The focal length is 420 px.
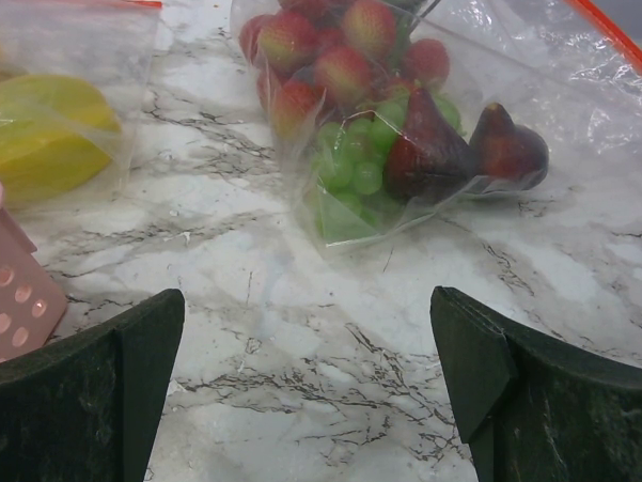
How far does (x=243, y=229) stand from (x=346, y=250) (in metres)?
0.065

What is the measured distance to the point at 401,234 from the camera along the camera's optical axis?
0.863 ft

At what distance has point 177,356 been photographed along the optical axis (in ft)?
0.695

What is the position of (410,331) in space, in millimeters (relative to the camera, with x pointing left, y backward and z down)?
(-48, -226, 49)

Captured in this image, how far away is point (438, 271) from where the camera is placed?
0.249m

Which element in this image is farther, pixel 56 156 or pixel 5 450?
pixel 56 156

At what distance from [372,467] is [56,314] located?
17.2 cm

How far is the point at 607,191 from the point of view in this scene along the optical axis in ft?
0.967

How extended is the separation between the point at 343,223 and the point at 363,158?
0.037m

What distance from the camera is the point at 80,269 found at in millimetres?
237

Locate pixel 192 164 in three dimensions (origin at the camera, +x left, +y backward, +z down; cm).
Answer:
(8.7, -28.8, -5.2)

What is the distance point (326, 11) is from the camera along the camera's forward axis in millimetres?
269

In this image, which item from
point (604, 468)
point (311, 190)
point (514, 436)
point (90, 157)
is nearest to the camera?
point (604, 468)

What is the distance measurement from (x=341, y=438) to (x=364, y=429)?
12 millimetres

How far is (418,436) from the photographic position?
19.6 cm

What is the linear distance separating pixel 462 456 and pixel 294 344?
9.6 cm

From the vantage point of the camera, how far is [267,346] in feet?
0.713

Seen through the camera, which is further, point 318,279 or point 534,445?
point 318,279

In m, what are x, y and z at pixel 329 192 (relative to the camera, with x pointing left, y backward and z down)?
(-0.004, -0.215, -0.024)

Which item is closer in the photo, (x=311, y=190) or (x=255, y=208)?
(x=311, y=190)

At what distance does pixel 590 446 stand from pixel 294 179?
23.3 cm

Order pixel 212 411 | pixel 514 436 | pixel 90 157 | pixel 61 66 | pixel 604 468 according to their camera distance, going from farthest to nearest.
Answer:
pixel 61 66 > pixel 90 157 > pixel 212 411 > pixel 514 436 > pixel 604 468

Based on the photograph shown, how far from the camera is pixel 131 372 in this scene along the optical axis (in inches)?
4.21
